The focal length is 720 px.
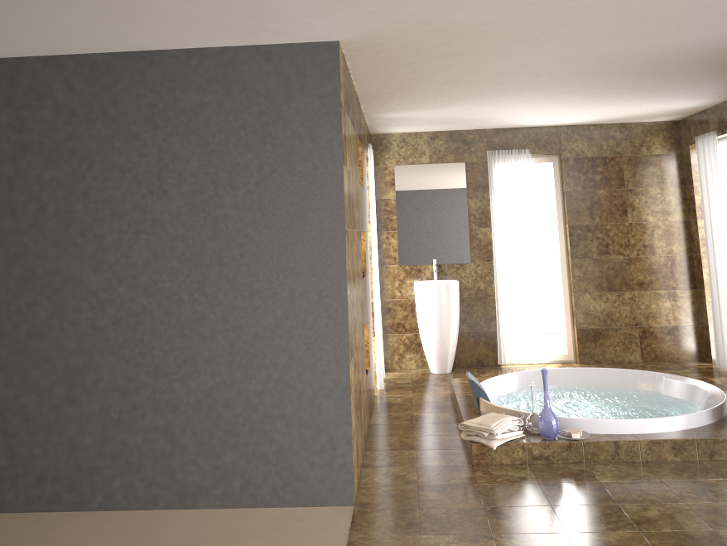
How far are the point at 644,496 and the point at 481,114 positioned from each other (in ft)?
12.4

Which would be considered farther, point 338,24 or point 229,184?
point 229,184

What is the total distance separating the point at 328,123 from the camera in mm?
3955

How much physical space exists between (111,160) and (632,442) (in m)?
3.49

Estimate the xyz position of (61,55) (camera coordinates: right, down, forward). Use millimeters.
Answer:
(-1766, -1254, 4020)

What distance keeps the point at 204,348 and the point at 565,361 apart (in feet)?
16.0

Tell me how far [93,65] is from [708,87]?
4.76 meters

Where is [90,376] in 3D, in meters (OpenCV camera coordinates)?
(-1.49, 0.55, 4.10)

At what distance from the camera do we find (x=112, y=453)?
4110 millimetres

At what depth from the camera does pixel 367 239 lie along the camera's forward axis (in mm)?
6286

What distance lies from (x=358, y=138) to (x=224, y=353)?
87.2 inches

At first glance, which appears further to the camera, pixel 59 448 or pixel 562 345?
pixel 562 345

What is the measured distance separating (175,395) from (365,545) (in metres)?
1.28

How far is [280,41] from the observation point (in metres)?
3.91

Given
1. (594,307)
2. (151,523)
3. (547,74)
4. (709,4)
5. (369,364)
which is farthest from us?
(594,307)

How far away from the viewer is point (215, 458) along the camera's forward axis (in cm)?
408

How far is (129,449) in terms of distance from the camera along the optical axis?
410 centimetres

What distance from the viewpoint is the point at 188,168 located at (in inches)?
158

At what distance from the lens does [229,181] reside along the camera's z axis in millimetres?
4000

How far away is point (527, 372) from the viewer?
635 cm

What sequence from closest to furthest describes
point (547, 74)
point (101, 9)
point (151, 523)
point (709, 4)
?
point (101, 9) < point (709, 4) < point (151, 523) < point (547, 74)

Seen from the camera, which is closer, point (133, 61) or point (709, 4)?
point (709, 4)

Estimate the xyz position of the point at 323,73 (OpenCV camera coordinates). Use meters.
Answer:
(-0.23, -1.12, 3.94)
